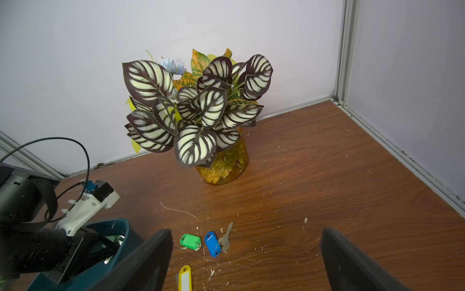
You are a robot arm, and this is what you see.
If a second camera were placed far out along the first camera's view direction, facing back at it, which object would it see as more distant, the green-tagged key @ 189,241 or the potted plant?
the potted plant
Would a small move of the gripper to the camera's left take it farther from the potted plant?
no
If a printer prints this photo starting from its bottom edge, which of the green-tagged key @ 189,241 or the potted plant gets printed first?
the green-tagged key
